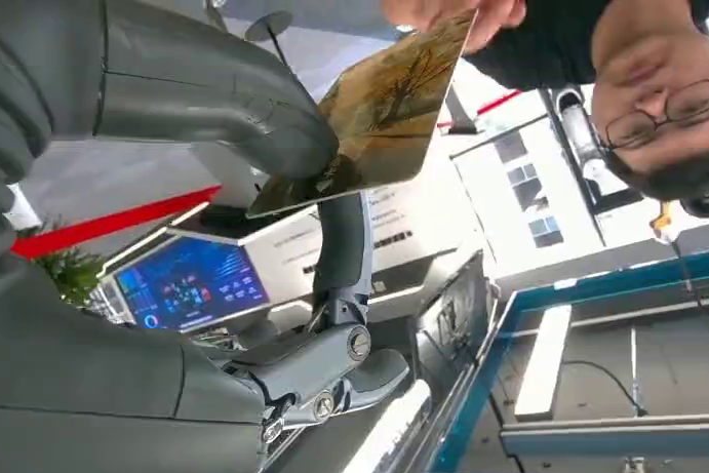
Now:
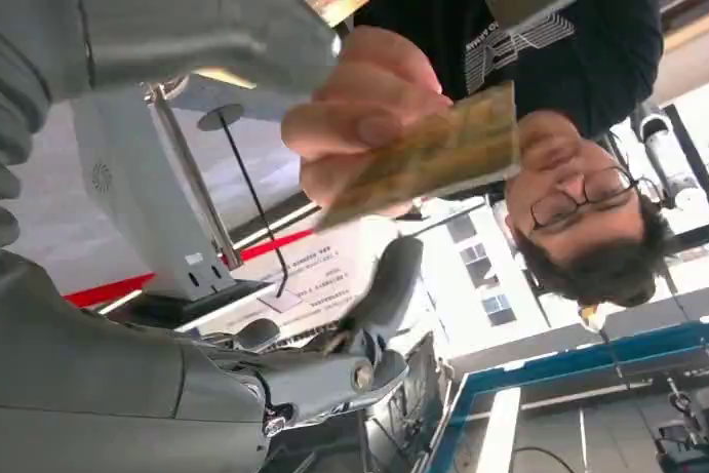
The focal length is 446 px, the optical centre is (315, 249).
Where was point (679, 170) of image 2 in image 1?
out of view
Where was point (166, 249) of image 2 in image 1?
[232, 161]
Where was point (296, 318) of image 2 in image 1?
hidden
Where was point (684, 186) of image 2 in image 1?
out of view
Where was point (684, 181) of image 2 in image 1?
out of view
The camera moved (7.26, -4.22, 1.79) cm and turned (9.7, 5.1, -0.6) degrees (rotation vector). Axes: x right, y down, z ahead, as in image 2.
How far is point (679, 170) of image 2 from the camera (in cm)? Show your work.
Same point in image 1: out of view, so can't triangulate
Depth by eye: about 155.2 cm
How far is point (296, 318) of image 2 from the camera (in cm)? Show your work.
Same point in image 1: hidden, so can't triangulate
Depth by eye: about 627.1 cm
